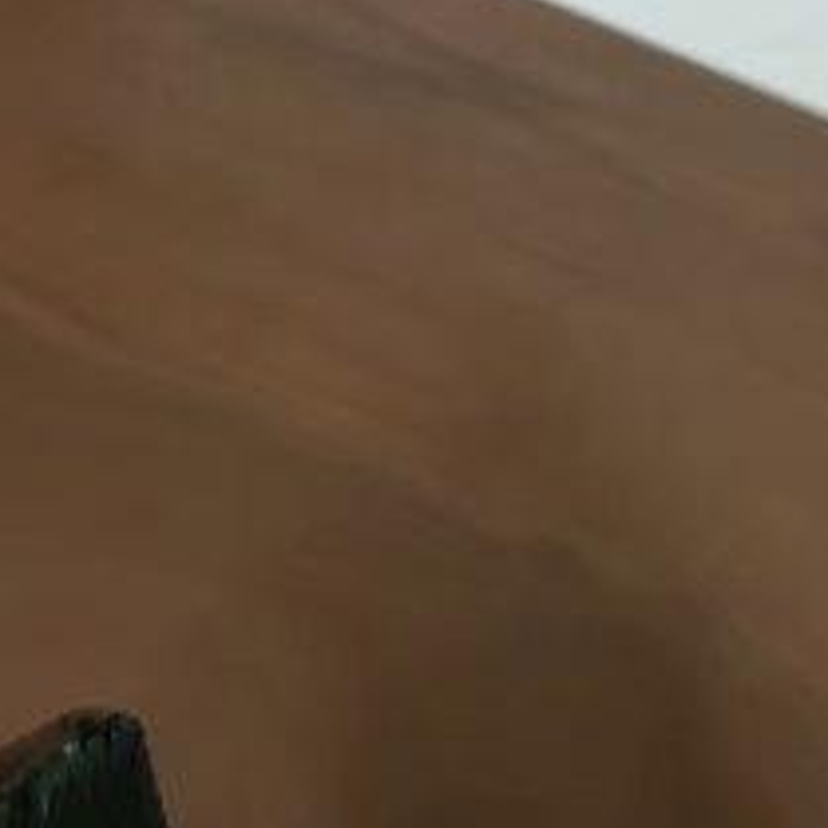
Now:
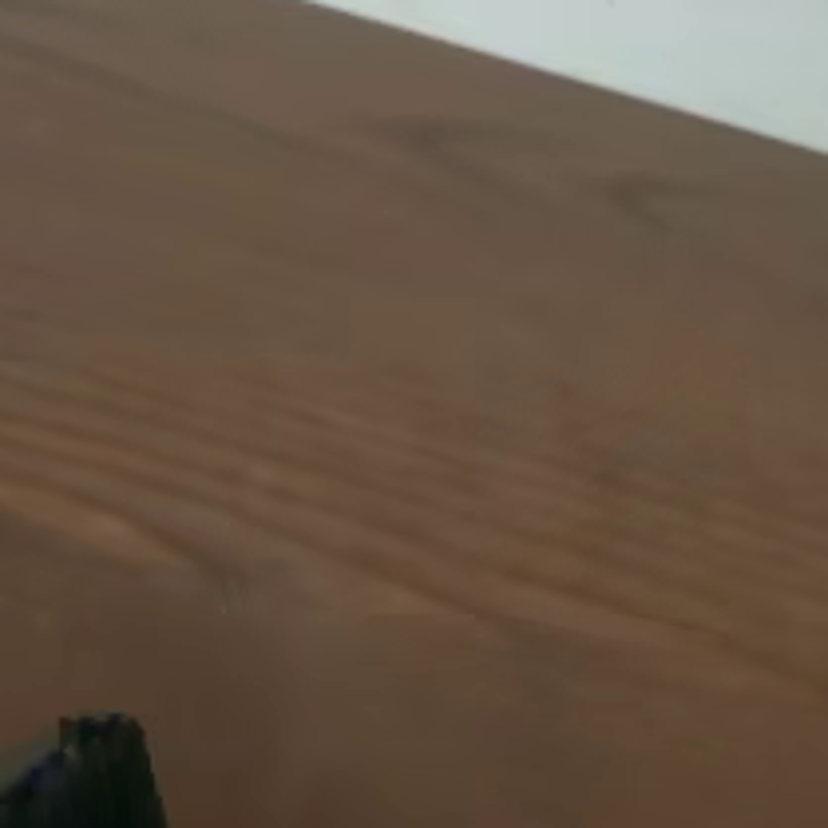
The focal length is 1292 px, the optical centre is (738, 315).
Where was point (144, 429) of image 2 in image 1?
[652, 493]
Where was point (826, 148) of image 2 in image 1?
out of view
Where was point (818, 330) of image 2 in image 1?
out of view
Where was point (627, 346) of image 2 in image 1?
out of view
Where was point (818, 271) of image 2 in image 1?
out of view
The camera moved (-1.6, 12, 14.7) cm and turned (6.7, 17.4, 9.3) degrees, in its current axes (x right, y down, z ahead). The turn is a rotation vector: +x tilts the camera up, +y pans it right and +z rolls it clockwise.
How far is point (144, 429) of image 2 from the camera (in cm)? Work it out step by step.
Same point in image 1: (652, 493)
Lens distortion: small
Corrected for the turn = (652, 493) rotated by (-6.7, -17.4, -9.3) degrees = (278, 715)
Disparity in y = 715 - 429 = 286 px
Pixels from centre = 715 - 315 = 400 px
Depth = (focal length · move down - pixels from centre · move ahead) / disparity = (1292 · 12 - 400 · 14.7) / 286 = (15504 - 5880) / 286 = 9624 / 286 = 33.7 cm
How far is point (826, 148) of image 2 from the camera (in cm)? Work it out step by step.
Same point in image 1: out of view, so can't triangulate
Depth ≈ 62.8 cm
